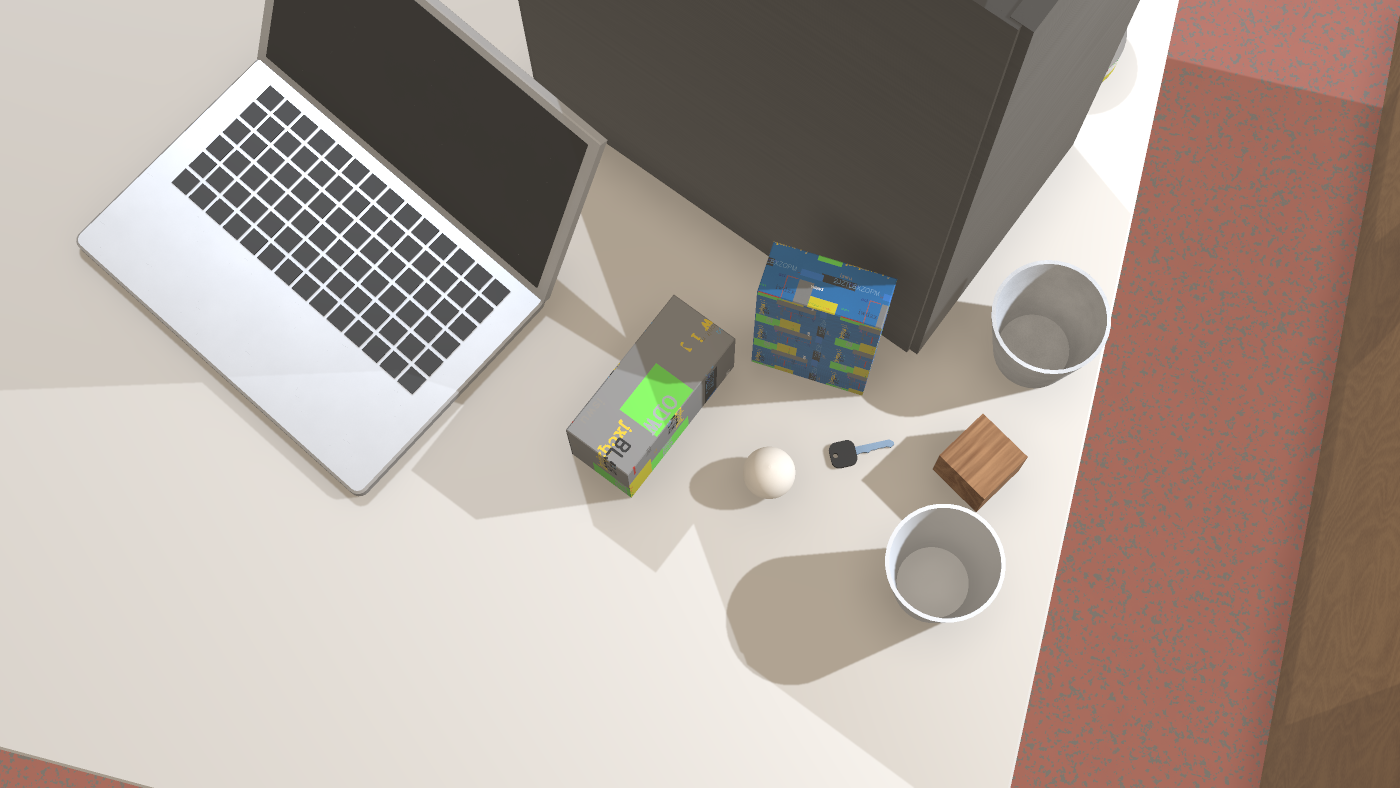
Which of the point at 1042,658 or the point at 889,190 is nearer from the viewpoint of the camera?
the point at 889,190

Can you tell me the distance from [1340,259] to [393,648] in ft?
4.074

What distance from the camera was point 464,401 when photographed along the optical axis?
153.9cm

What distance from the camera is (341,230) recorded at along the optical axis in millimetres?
1563

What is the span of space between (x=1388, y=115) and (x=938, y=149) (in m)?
1.232

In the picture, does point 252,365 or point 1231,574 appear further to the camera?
point 1231,574

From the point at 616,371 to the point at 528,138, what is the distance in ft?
0.596

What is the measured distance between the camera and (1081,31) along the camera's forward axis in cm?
117.1

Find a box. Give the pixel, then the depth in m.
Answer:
[652, 395], 1.462 m

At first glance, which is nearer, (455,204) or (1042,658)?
(455,204)

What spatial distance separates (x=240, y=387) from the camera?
1.530m

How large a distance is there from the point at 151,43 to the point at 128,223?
0.161m

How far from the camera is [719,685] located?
1481 mm

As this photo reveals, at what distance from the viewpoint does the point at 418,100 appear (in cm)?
149.9

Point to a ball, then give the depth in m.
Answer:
(769, 472), 1.483 m

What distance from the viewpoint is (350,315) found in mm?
1544

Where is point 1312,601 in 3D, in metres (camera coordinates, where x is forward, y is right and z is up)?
(2.039, 0.628, -0.213)

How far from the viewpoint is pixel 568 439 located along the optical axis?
148.3 centimetres

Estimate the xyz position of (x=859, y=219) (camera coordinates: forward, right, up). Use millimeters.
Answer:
(1371, 110, 120)
